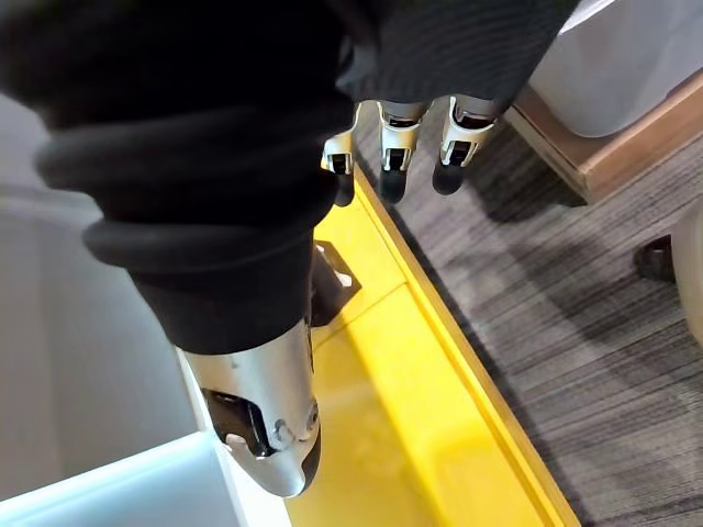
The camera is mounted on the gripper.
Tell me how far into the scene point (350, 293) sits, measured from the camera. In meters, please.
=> It's 0.503m away.
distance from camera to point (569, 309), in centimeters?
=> Looks like 53.8cm.
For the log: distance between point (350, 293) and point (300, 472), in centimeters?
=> Around 42.9cm, point to point.
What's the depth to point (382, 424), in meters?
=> 0.471m, roughly.
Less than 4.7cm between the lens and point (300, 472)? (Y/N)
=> N.
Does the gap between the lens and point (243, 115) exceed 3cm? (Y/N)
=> Y.
